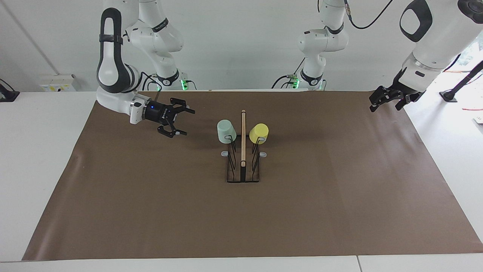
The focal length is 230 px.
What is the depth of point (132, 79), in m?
0.782
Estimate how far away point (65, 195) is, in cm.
89.8
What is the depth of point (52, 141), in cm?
103.9
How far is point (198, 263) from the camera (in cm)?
77.2
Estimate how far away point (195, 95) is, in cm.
123.0
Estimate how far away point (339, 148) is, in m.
1.044
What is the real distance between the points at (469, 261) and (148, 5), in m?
1.528
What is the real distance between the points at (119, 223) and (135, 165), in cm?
23.7
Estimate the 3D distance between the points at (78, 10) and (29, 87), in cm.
94.1
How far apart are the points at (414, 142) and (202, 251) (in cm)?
104.5
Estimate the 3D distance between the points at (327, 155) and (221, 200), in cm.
49.8
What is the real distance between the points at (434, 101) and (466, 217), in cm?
64.3
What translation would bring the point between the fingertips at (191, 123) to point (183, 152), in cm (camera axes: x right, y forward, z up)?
-6.5, 13.8, -11.9
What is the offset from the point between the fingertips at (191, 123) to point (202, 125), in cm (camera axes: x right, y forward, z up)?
0.7, 22.3, 0.0
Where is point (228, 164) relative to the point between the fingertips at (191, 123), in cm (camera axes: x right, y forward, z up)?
13.5, 10.6, -16.8
